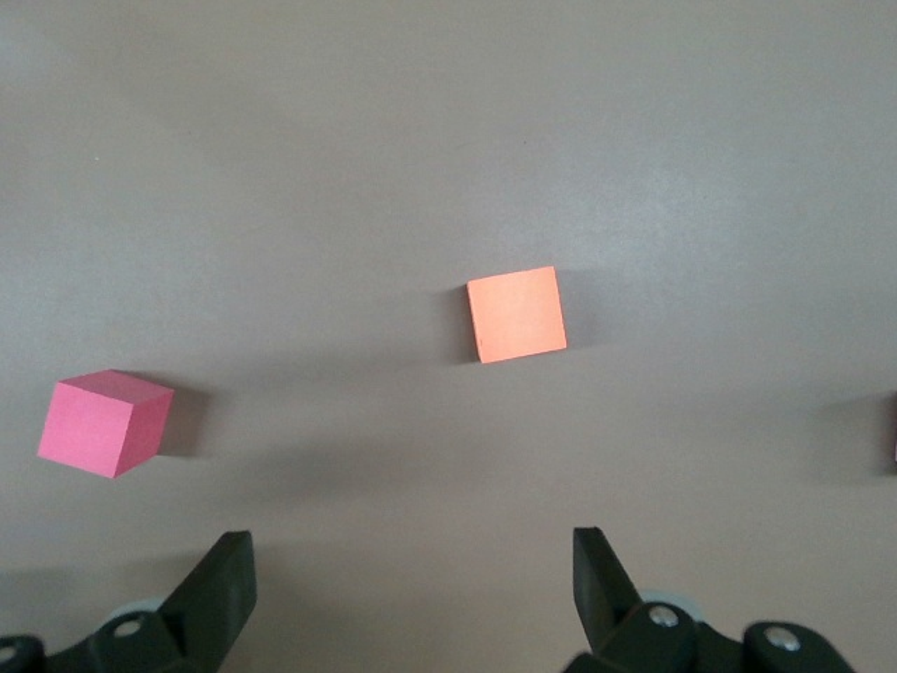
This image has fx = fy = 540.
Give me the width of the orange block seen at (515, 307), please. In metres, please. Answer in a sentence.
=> The physical width of the orange block seen at (515, 307) comes out to 0.061m.
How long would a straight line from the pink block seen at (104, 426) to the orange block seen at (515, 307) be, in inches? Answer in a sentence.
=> Measured point to point, the pink block seen at (104, 426) and the orange block seen at (515, 307) are 12.3in apart.
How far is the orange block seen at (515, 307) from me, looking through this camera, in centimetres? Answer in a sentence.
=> From the lens, the orange block seen at (515, 307) is about 38.2cm away.
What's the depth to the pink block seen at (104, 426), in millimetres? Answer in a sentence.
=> The pink block seen at (104, 426) is at a depth of 394mm.
